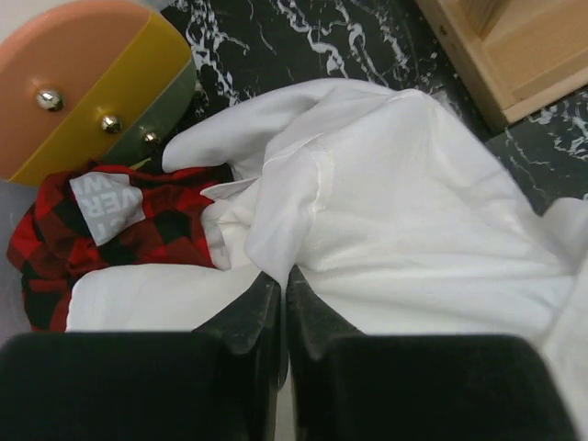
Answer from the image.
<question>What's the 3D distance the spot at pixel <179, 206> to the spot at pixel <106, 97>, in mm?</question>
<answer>136 mm</answer>
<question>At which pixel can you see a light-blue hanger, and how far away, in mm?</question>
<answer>No light-blue hanger in view</answer>
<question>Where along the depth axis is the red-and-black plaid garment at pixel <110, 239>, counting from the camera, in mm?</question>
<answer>324 mm</answer>
